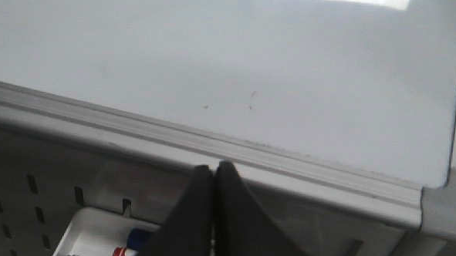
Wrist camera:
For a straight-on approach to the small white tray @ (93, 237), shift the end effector nine centimetres to the left and fourteen centimetres down.
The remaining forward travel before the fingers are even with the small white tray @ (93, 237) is fourteen centimetres.
